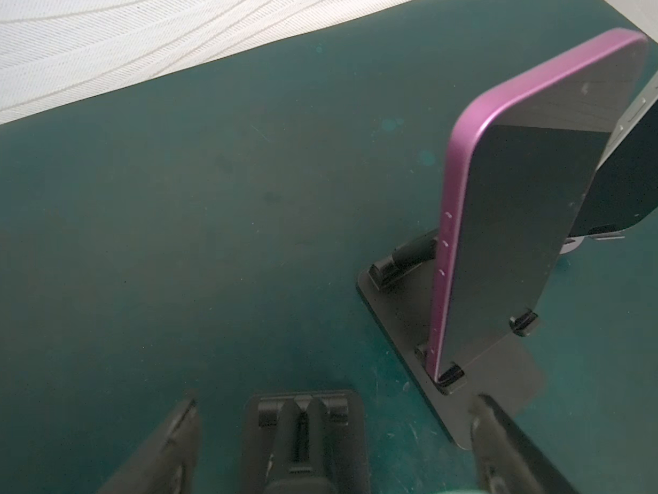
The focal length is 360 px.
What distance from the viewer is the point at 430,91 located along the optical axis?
0.325 m

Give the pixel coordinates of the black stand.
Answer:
[302, 442]

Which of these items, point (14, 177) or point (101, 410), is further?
point (14, 177)

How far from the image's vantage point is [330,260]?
259 mm

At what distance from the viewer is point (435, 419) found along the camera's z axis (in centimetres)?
22.2

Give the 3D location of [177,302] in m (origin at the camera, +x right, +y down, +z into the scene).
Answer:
(-0.102, 0.033, 0.245)

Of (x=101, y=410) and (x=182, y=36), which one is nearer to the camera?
(x=101, y=410)

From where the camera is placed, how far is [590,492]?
21.1 centimetres

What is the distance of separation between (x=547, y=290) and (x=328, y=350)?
0.519 ft

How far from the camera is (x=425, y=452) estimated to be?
0.707 feet

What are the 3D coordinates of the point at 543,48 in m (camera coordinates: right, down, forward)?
(0.220, -0.190, 0.352)

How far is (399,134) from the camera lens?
0.304m

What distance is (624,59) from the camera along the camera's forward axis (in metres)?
0.096

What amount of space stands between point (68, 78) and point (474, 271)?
1.183 feet

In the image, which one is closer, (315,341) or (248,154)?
(315,341)

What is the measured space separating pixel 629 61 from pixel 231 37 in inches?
13.11

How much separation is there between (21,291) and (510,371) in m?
0.323

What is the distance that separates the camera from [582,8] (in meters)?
0.380

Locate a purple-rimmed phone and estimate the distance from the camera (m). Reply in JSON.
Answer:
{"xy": [539, 220], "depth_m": 0.132}
